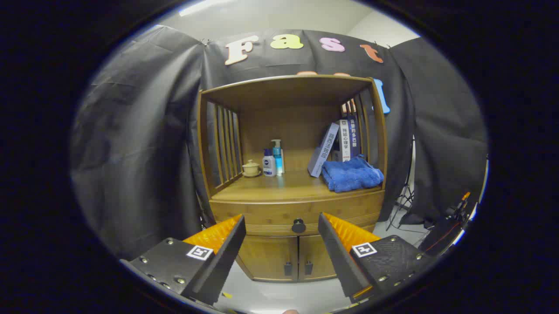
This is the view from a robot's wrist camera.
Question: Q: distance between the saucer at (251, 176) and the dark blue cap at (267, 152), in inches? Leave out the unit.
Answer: 5.5

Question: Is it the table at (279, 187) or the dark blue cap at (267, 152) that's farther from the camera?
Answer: dark blue cap

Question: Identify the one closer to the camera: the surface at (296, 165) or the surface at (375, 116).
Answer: surface at (375, 116)

